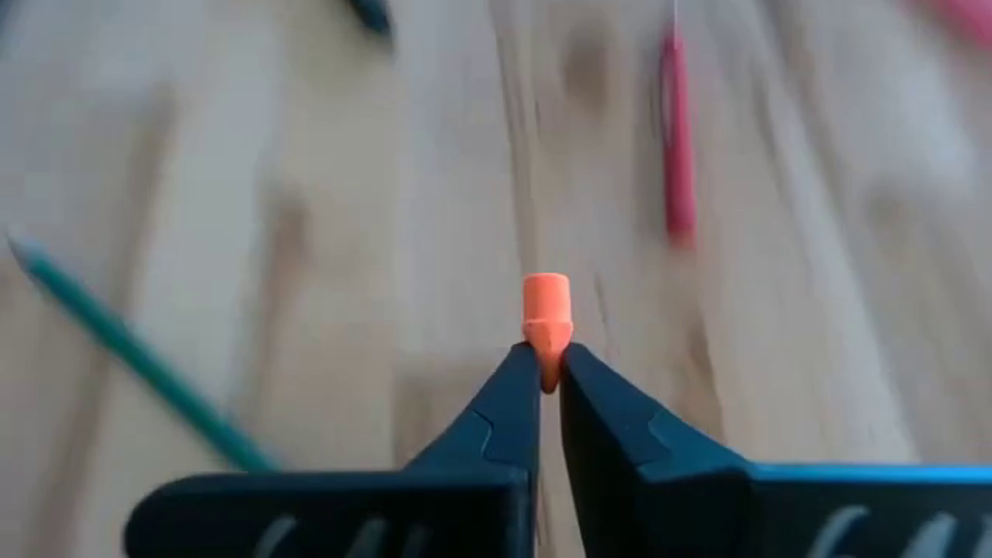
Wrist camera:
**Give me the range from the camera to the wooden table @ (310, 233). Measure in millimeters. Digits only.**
161

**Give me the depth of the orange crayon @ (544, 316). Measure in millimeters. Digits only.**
106

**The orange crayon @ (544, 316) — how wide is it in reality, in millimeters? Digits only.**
10

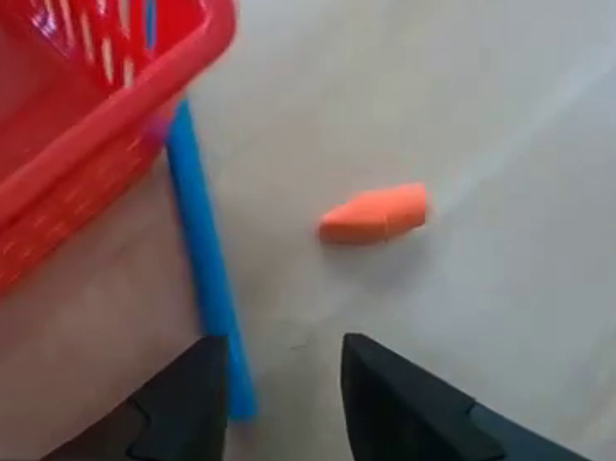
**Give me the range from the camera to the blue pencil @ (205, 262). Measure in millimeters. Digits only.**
125

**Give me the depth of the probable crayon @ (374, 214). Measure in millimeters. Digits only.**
126

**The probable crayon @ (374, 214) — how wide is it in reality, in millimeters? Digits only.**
13

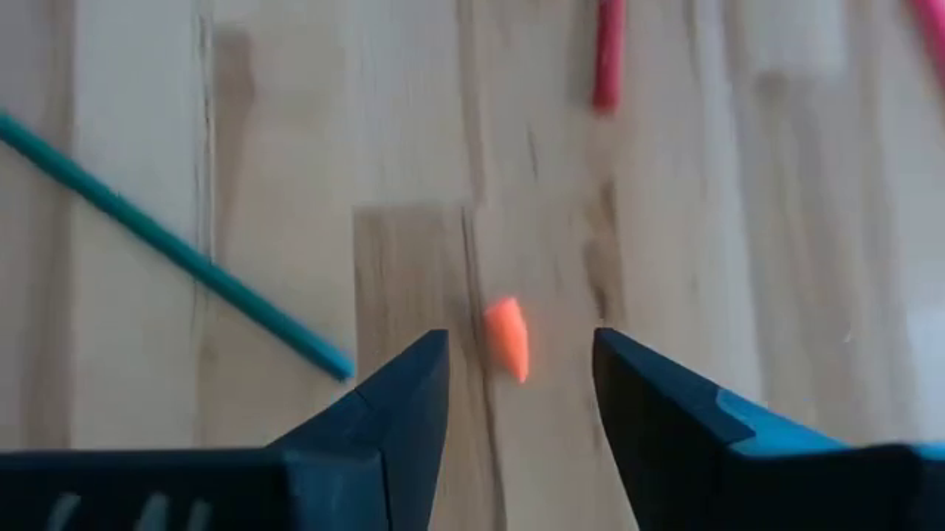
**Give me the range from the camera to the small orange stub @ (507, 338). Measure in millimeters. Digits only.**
153

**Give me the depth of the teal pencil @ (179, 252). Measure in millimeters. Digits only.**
150

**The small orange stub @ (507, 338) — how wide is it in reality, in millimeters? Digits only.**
12

